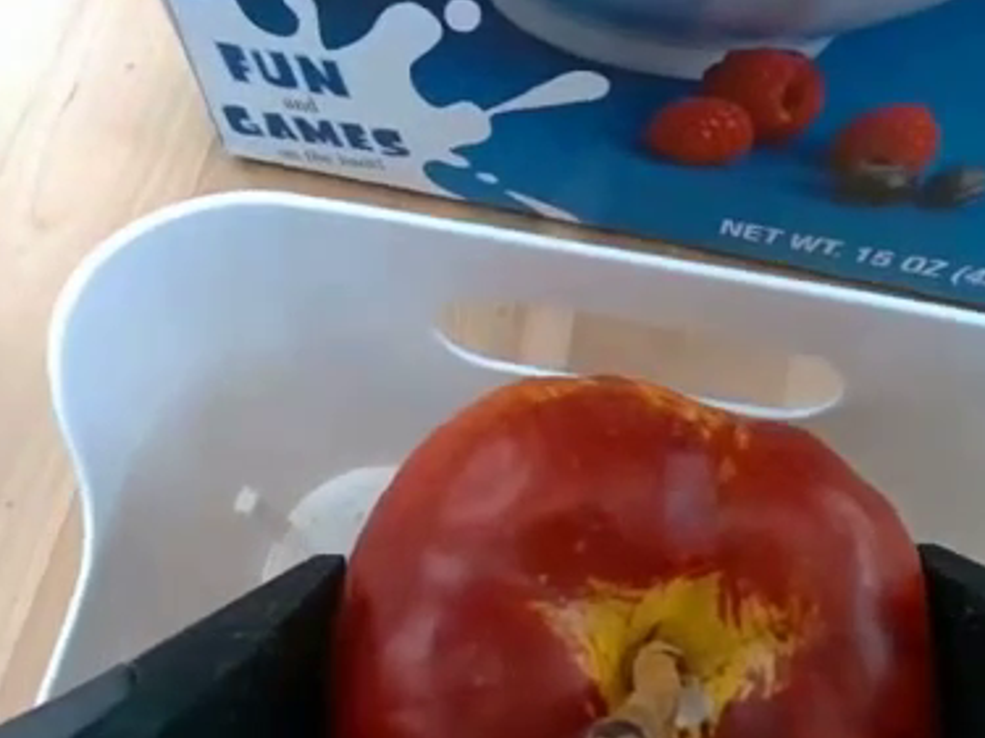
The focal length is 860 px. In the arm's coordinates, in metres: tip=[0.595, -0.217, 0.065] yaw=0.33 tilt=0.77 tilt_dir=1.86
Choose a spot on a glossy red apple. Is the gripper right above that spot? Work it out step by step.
Glossy red apple: pixel (629, 631)
Where the gripper would land: (615, 600)
Offset right in the image ~ -0.003 m
Offset up in the image ~ -0.011 m
Image right, in the arm's axes = (cos(yaw), sin(yaw)) = (cos(0.33), sin(0.33)) = (0.946, 0.324)
Image up, in the arm's axes = (-sin(yaw), cos(yaw)) = (-0.324, 0.946)
Move = offset right * image right + offset up * image up = -0.003 * (0.946, 0.324) + (-0.011) * (-0.324, 0.946) = (0.001, -0.011) m
Target = tip + move = (0.595, -0.217) + (0.001, -0.011) = (0.596, -0.228) m
Distance to move = sqrt(0.001**2 + (-0.011)**2) = 0.011 m
Lined up (within 0.02 m)? 0.011 < 0.02, so yes
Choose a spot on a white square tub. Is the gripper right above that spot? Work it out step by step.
White square tub: pixel (156, 329)
Where the gripper would land: (615, 600)
Offset right in the image ~ -0.059 m
Offset up in the image ~ 0.031 m
Image right, in the arm's axes = (cos(yaw), sin(yaw)) = (cos(0.33), sin(0.33)) = (0.946, 0.324)
Image up, in the arm's axes = (-sin(yaw), cos(yaw)) = (-0.324, 0.946)
Move = offset right * image right + offset up * image up = -0.059 * (0.946, 0.324) + 0.031 * (-0.324, 0.946) = (-0.066, 0.010) m
Target = tip + move = (0.595, -0.217) + (-0.066, 0.010) = (0.529, -0.207) m
Distance to move = sqrt((-0.066)**2 + 0.010**2) = 0.067 m
Lined up (within 0.02 m)? 0.067 >= 0.02, so no
